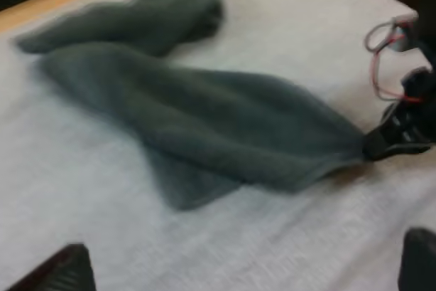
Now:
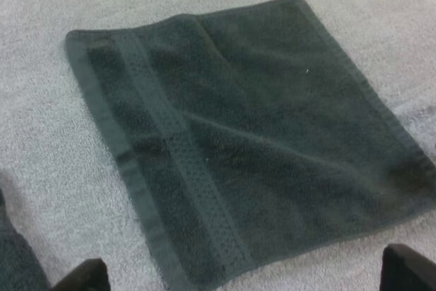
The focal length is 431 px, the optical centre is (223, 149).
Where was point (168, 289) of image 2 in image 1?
out of view
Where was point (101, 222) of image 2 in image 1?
out of view
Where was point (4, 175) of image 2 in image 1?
out of view
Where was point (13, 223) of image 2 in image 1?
out of view
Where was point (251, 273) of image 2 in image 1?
out of view
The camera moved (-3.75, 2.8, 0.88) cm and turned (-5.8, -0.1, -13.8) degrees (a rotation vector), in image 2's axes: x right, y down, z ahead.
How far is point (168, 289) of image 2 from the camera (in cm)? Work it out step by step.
Same point in image 1: out of view, so can't triangulate
Depth: about 33.5 cm
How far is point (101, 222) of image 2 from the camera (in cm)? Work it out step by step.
Same point in image 1: out of view, so can't triangulate
Depth: about 34.6 cm
